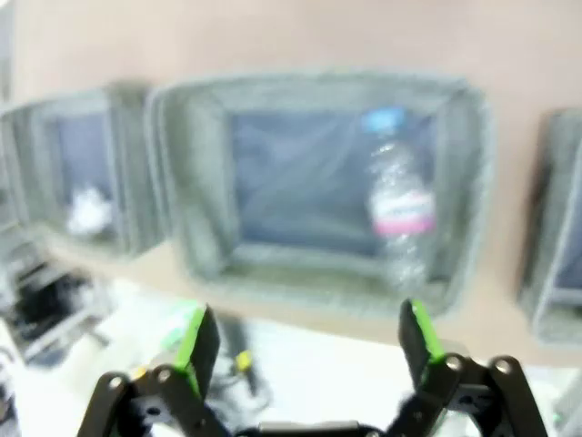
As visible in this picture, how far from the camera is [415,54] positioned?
0.270m

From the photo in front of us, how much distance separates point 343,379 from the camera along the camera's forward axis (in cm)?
62.5

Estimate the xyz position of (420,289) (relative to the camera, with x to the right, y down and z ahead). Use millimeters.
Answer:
(133, 63, 320)

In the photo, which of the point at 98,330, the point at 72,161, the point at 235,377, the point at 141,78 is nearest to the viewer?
the point at 141,78

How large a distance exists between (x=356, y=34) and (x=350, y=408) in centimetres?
69.6

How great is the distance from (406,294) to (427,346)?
228mm

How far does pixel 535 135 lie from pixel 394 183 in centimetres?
16.1

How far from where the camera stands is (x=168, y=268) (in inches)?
18.44

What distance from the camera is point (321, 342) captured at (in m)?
0.606

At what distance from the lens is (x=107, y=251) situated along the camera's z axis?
1.297 ft

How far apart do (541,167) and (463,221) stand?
0.109 metres

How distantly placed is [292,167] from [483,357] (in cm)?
33.7

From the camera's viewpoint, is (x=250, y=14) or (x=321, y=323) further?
(x=321, y=323)

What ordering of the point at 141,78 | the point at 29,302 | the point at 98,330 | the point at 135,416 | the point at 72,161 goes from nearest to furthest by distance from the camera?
1. the point at 135,416
2. the point at 141,78
3. the point at 72,161
4. the point at 98,330
5. the point at 29,302

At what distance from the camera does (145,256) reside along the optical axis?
47.5cm

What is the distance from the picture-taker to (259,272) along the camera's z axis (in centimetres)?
37.5

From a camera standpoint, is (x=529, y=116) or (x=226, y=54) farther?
(x=226, y=54)

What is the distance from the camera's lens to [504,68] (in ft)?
0.805

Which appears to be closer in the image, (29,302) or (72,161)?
(72,161)

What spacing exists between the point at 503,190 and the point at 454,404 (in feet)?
0.897

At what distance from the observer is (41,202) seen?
1.553 ft

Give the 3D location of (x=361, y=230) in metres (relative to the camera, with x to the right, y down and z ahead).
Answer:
(0.075, 0.004, 0.349)

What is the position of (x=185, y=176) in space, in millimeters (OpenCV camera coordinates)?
(-110, -53, 335)
